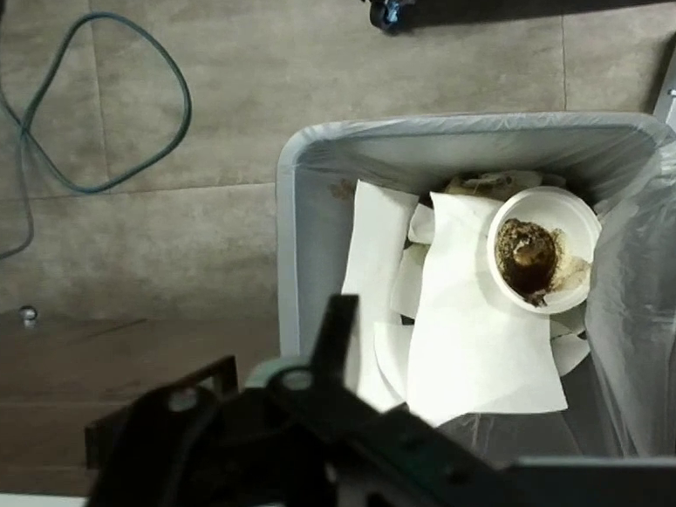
how far away is the surface at (442, 202) from the camera in this shot
Measure in millimetres. Return JSON.

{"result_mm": 739}

Which is the closer of the two, the liner seen at (642, 293) or the surface at (458, 57)? Return JSON.

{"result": "liner seen at (642, 293)"}

